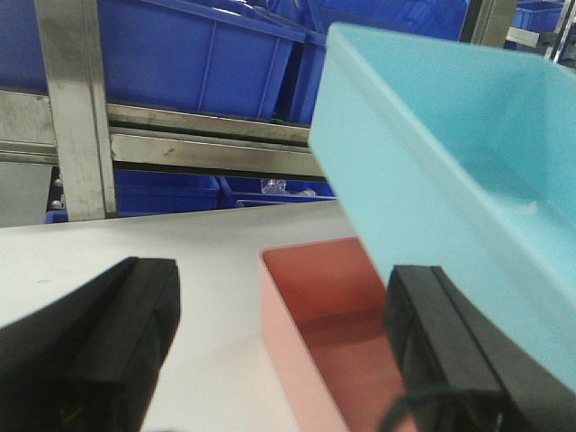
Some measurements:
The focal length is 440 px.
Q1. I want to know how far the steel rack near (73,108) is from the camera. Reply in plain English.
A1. The estimated depth of the steel rack near (73,108) from the camera is 522 millimetres.

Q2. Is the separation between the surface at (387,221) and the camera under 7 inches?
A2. No

